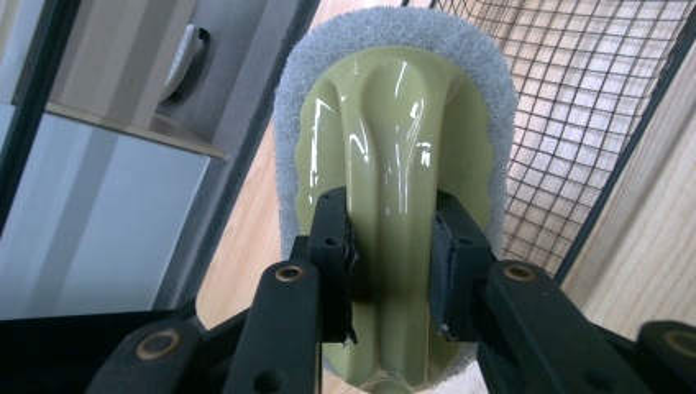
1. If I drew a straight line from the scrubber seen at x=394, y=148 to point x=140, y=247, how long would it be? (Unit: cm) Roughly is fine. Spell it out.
One hundred forty-four centimetres
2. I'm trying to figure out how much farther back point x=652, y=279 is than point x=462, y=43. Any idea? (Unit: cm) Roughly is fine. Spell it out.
Twelve centimetres
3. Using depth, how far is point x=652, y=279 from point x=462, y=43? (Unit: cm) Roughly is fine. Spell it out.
Twenty-two centimetres
